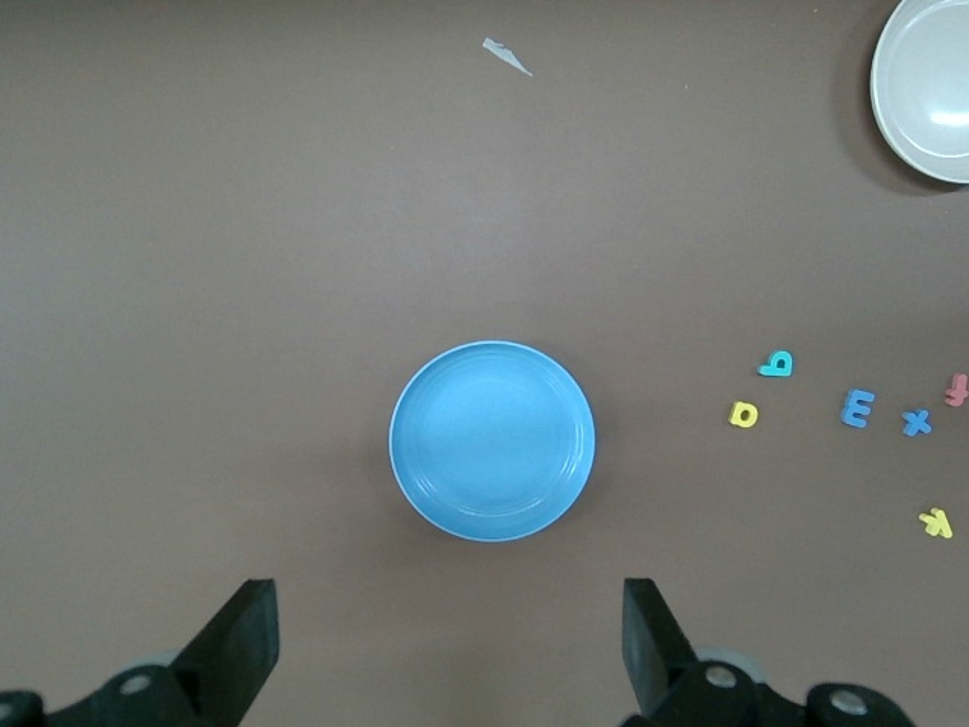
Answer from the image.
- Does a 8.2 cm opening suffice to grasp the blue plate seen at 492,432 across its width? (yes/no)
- no
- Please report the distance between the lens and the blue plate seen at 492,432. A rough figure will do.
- approximately 58 cm
